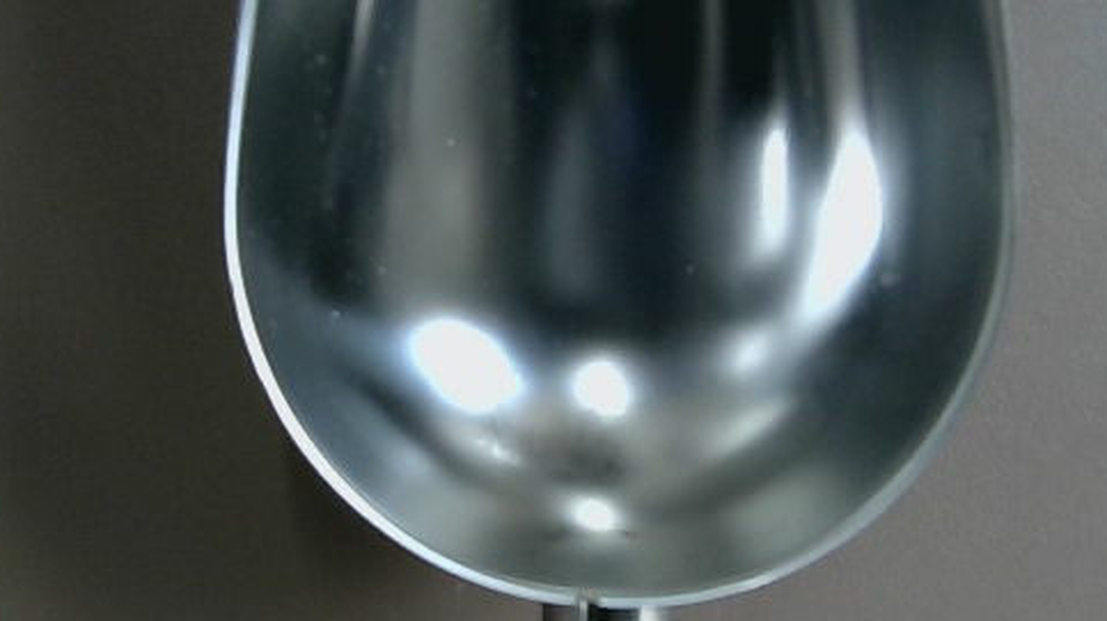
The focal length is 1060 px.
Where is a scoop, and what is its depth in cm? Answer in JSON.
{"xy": [619, 150], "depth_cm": 13.3}
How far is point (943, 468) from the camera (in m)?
0.179
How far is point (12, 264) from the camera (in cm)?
17.0
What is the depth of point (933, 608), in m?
0.183
